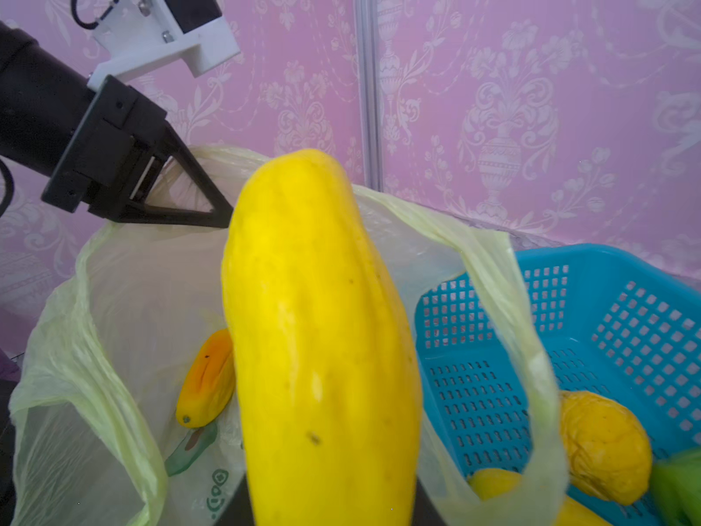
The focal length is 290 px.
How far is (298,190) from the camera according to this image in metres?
0.084

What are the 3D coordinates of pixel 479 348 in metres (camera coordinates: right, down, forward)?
(0.155, 0.097, 0.379)

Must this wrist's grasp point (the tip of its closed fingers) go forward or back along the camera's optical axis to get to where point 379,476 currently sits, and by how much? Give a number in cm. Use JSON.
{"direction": "back", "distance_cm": 3.4}

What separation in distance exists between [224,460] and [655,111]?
2.226 ft

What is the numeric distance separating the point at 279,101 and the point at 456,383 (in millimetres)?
578

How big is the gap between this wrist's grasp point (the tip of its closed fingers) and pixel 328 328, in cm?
4.5

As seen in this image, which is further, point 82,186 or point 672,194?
point 672,194

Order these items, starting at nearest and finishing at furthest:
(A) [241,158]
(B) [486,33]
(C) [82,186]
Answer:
(C) [82,186]
(A) [241,158]
(B) [486,33]

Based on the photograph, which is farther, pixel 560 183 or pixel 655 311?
pixel 560 183

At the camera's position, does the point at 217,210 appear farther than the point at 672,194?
No

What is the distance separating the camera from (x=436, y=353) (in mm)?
375

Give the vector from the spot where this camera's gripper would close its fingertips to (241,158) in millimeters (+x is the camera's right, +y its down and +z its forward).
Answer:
(-66, -115, 98)

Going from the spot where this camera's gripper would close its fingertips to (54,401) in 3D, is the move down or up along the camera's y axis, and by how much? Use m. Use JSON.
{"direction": "down", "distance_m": 0.023}

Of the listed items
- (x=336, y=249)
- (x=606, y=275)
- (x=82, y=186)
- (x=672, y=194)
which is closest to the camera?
(x=336, y=249)

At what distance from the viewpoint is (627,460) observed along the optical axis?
23.1 cm

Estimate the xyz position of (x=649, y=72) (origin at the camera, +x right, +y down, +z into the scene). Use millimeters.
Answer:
(397, -239, 422)

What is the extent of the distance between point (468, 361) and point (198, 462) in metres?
0.316

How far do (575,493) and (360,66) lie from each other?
2.555 ft

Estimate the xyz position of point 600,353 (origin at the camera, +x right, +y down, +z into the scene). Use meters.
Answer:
(0.275, 0.093, 0.356)

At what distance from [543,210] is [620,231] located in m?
0.111

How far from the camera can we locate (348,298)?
70 millimetres

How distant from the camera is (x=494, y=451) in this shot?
0.291 metres

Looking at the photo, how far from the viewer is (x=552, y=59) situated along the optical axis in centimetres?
48.6

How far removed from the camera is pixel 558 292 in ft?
1.199

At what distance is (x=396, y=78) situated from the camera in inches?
27.30

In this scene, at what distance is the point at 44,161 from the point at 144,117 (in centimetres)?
5.9

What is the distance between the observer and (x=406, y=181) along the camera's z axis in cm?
79.1
